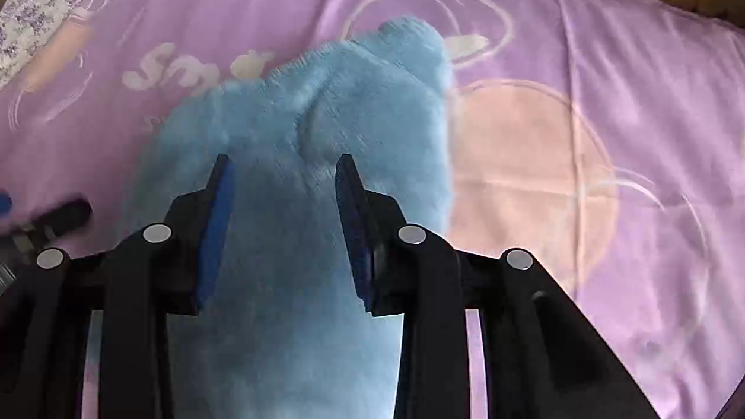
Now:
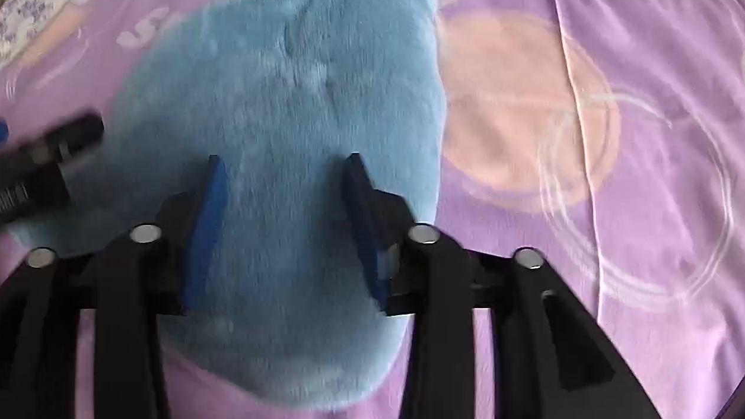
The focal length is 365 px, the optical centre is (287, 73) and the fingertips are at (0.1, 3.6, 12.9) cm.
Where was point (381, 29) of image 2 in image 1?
[392, 124]
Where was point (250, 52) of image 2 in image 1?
[262, 147]
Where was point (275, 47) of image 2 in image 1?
[287, 143]
